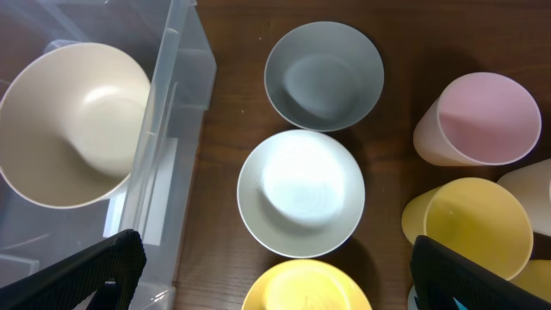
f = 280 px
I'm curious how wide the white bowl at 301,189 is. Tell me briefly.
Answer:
Probably around 11.9 centimetres.
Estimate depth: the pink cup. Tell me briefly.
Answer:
I'd say 27.3 centimetres.
